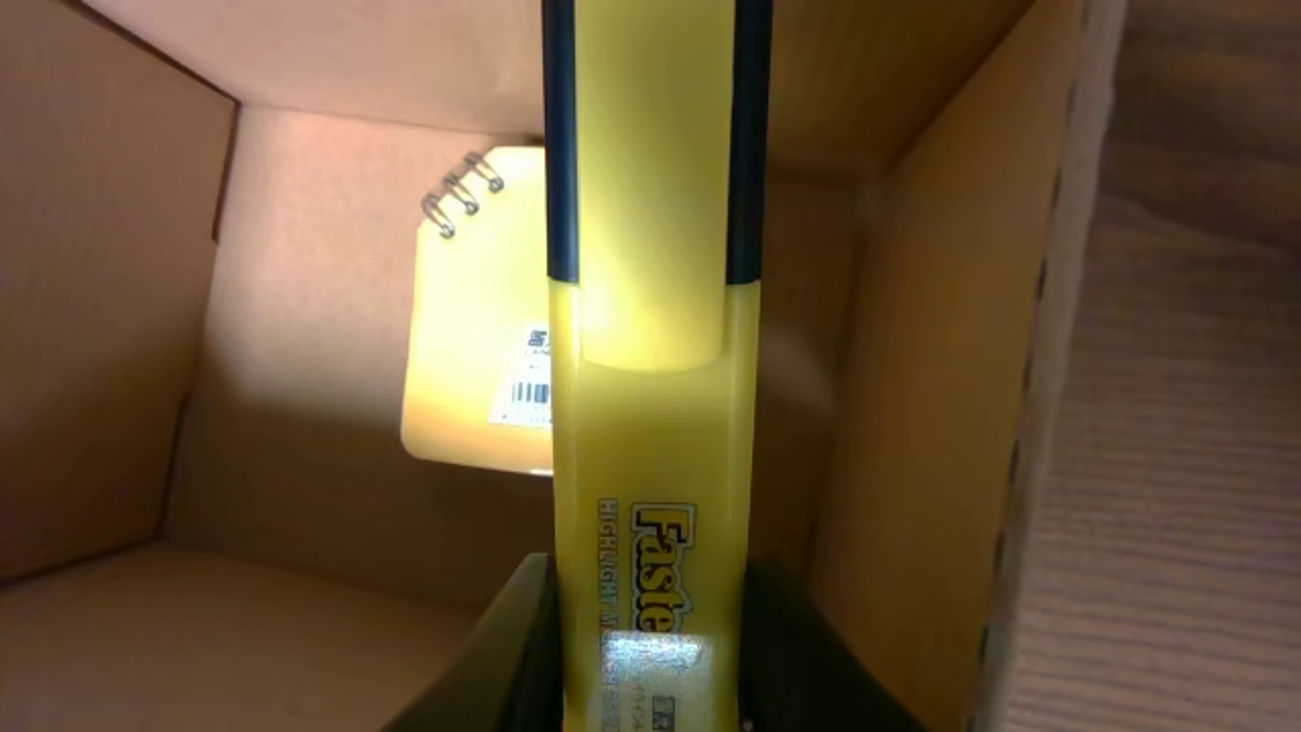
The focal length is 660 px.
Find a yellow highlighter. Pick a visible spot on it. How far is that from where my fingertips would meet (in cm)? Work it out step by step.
Where the fingertips would meet: at (643, 605), depth ≈ 9.5 cm
Yellow highlighter: at (657, 64), depth ≈ 6.5 cm
Ahead = object depth - fingertip depth = 6.5 - 9.5 = -3.0 cm
Right of the fingertips ≈ 0.1 cm
Down from the fingertips ≈ -6.5 cm
Straight-line distance = sqrt(ahead^2 + right^2 + down^2) = sqrt((-3.0)^2 + 0.1^2 + (-6.5)^2) = 7.2 cm
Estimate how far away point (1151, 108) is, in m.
0.17
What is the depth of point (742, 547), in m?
0.08
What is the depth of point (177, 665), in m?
0.13
